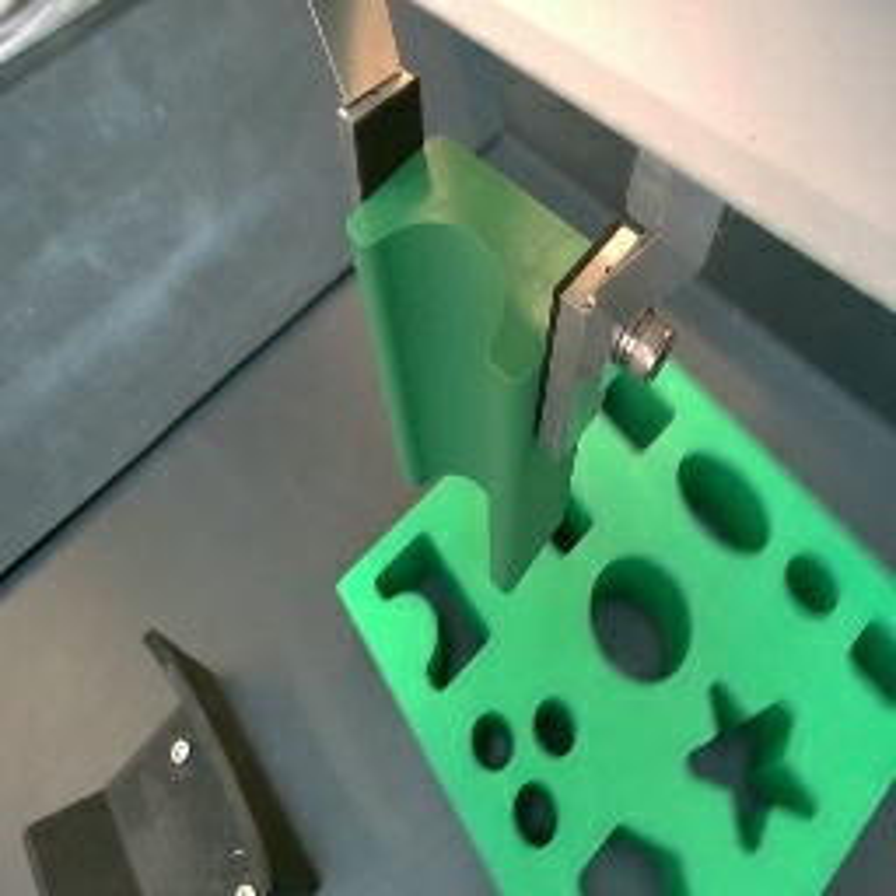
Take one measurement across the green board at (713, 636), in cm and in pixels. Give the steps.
True size ≈ 23.4 cm
Opposite edges: (448, 794), (860, 550)
Size in the image = sqrt((860 - 448)^2 + (794 - 550)^2) = 479 px
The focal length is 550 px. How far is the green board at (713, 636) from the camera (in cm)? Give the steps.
Depth = focal length * true size / size in the image = 550 * 23.4 / 479 = 26.9 cm
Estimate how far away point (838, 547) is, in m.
0.286
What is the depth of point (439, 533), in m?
0.314
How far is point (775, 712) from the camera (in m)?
0.268
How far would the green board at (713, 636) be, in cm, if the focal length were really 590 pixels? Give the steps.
Depth = focal length * true size / size in the image = 590 * 23.4 / 479 = 28.8 cm
